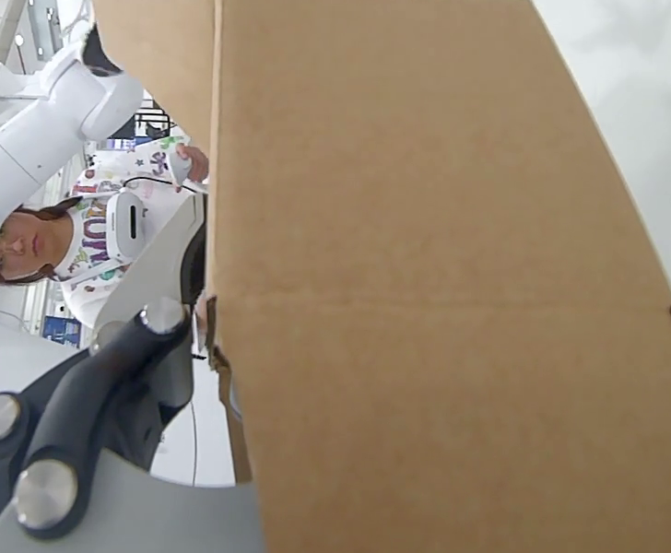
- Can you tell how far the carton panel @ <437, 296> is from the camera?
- 7.3 cm.
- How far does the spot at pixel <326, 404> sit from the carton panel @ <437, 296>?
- 2.4 cm.
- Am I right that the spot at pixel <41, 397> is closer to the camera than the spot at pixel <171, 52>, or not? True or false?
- True.
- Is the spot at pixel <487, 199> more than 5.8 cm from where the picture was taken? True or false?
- True.
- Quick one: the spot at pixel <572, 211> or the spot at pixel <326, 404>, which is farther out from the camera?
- The spot at pixel <572, 211>.
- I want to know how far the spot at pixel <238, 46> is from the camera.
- 8.4 cm.
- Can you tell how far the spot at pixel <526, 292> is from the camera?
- 7.7 cm.
